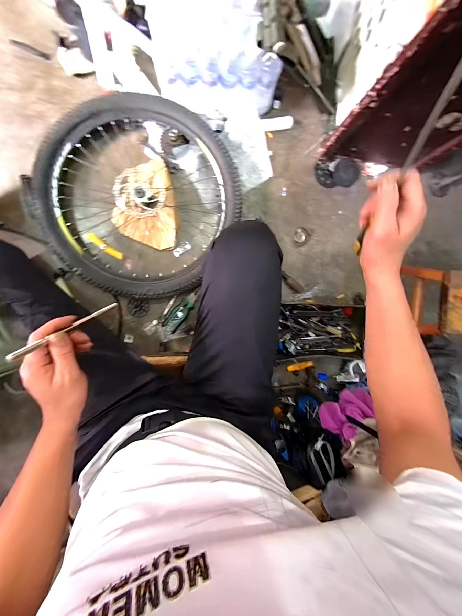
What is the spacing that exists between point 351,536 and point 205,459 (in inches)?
6.72

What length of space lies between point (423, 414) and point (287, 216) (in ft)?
2.46

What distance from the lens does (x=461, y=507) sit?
20.9cm

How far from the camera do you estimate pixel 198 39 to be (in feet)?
1.97

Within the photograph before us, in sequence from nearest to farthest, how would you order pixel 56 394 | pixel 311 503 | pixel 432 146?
pixel 56 394 → pixel 311 503 → pixel 432 146

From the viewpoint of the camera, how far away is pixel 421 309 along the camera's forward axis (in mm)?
755

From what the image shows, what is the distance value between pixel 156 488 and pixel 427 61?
3.378 feet

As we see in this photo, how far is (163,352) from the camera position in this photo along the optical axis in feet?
2.74

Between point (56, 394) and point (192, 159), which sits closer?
point (56, 394)

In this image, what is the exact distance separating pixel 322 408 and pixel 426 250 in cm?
80.0

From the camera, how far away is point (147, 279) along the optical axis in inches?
29.87

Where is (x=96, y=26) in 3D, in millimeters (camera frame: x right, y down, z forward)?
(-421, -880, 691)

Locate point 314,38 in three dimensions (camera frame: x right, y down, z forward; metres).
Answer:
(0.291, -0.936, 0.768)

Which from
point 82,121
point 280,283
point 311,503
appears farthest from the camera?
point 82,121

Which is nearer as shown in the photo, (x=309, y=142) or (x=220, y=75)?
(x=220, y=75)

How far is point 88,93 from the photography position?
29.32 inches

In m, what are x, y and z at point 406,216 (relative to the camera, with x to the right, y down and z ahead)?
(0.219, -0.114, 0.276)

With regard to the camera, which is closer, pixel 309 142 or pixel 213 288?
pixel 213 288

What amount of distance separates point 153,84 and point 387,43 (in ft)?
2.36

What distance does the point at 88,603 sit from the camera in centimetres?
16.3

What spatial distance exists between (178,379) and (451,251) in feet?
4.59

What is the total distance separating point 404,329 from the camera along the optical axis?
1.047 feet

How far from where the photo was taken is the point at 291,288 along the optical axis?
2.884 ft
